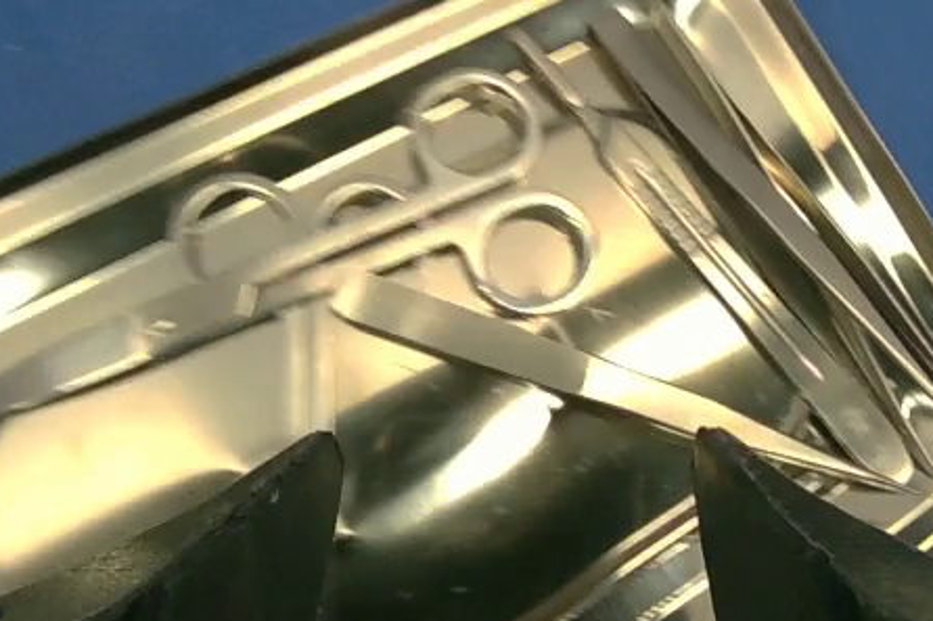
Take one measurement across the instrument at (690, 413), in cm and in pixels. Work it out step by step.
Real size ≈ 13.2 cm
Edges: (335, 291), (907, 488)
Size in pixels = sqrt((907 - 335)^2 + (488 - 291)^2) = 605 px
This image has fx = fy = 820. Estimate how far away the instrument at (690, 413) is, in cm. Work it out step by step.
Depth = focal length * real size / size in pixels = 820 * 13.2 / 605 = 17.9 cm
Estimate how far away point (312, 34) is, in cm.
18.0
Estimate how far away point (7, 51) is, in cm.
16.8
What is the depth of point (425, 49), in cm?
18.1
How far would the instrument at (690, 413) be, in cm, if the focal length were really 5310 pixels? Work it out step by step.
Depth = focal length * real size / size in pixels = 5310 * 13.2 / 605 = 115.9 cm
